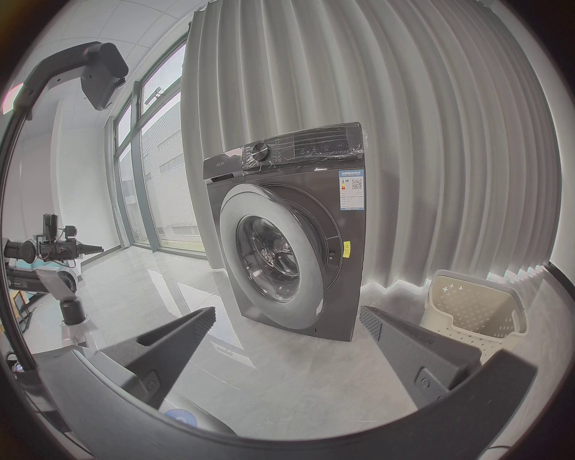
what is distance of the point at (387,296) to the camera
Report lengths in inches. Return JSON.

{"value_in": 31.4}

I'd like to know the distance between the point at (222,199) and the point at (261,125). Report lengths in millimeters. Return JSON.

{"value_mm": 603}

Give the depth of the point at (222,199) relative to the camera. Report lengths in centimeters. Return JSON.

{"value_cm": 57.2}

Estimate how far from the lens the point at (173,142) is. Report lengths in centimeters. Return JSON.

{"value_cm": 134.8}

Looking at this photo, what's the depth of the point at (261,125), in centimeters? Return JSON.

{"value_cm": 84.7}

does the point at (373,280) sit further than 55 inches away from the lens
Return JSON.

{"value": false}

